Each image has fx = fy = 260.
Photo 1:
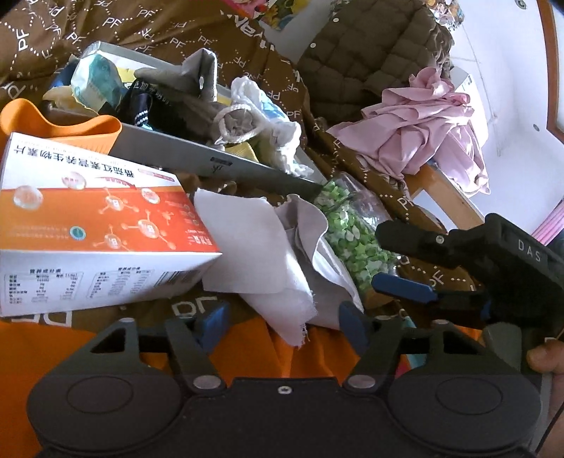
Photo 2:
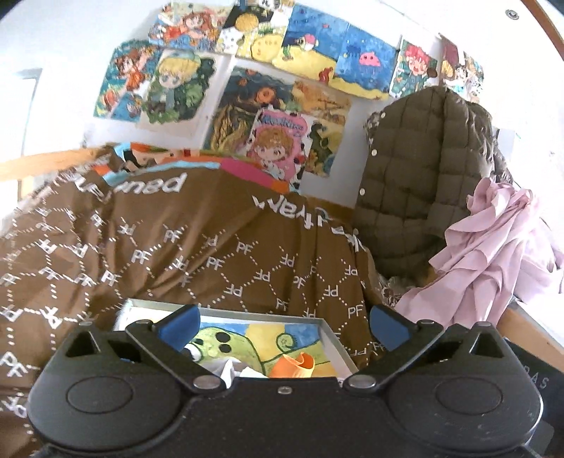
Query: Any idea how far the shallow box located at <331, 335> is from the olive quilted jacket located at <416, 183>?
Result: Estimated: 52.0 cm.
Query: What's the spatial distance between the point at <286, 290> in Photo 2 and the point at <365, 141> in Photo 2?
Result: Somewhere around 82.9 cm.
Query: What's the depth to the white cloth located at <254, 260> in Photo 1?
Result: That's 16.7 cm.
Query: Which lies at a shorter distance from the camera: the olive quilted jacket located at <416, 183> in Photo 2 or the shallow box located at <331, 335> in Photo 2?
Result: The shallow box, by the look of it.
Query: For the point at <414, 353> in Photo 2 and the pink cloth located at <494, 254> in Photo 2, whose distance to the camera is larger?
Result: The pink cloth located at <494, 254> in Photo 2 is further.
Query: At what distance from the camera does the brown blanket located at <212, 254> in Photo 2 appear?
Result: Estimated at 51.6 cm.
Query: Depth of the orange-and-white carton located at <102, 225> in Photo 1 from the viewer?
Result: Close to 9.2 cm.
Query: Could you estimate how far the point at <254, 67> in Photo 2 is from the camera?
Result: It's about 88.6 cm away.
